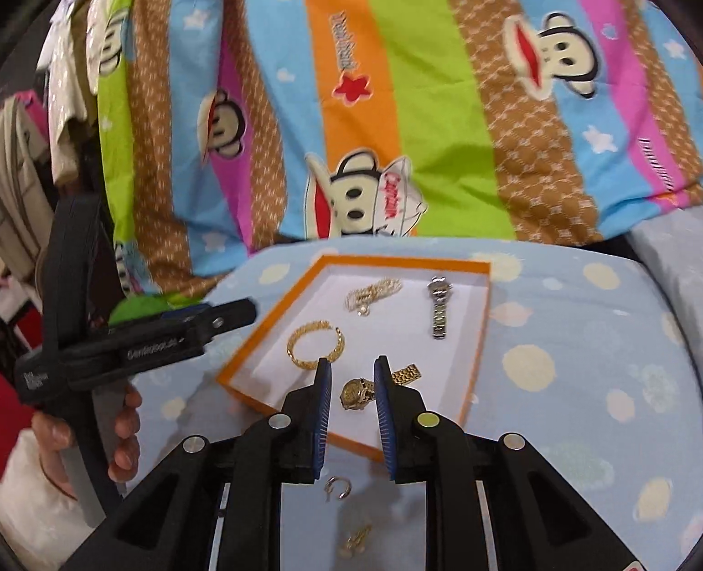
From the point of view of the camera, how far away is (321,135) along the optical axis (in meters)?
0.447

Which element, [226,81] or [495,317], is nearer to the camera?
[495,317]

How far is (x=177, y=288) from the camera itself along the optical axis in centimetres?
58.5

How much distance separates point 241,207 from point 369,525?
0.641 meters

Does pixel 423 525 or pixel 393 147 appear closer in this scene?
pixel 423 525

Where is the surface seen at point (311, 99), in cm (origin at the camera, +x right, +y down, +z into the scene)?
(-7.3, -34.2, 43.4)

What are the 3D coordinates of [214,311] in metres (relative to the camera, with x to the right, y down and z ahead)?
(-0.084, 0.016, 0.160)

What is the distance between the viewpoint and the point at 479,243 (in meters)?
0.344

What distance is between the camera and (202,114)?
470 millimetres

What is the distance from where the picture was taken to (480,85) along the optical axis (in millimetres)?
342

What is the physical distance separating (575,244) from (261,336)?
420mm

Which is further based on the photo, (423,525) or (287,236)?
(287,236)

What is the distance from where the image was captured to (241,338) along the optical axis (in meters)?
0.323

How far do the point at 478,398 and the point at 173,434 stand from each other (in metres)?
0.296

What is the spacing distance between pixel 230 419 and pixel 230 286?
0.259 meters

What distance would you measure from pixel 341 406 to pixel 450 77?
1.654ft

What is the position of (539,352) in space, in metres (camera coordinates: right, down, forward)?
(0.159, 0.055, 0.197)

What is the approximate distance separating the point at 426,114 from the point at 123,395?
515 millimetres

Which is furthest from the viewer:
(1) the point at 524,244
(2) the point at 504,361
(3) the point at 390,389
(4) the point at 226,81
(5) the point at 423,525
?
(4) the point at 226,81

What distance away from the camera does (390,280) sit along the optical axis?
325 millimetres

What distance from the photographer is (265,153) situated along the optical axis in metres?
0.562

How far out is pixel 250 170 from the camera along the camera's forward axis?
590 millimetres

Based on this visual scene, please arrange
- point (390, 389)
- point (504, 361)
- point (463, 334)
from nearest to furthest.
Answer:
point (390, 389) → point (504, 361) → point (463, 334)
